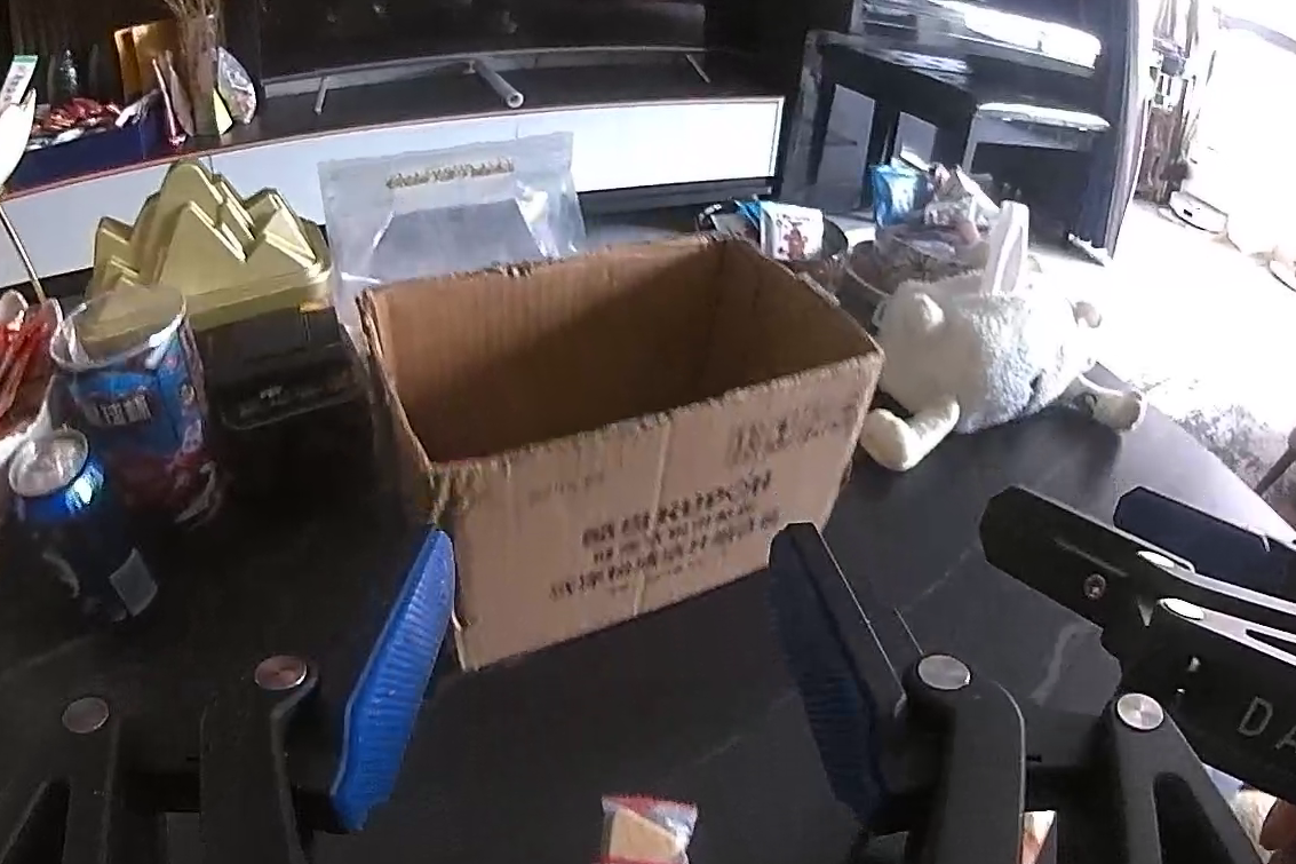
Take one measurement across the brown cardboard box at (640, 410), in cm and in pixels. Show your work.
Actual size ≈ 20.4 cm
Endpoints: (593, 253), (695, 592)
Size in pixels = √((695 − 593)² + (592 − 253)²) = 354 px
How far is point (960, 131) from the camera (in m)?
1.63
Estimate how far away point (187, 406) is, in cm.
37.4
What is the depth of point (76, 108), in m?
1.12
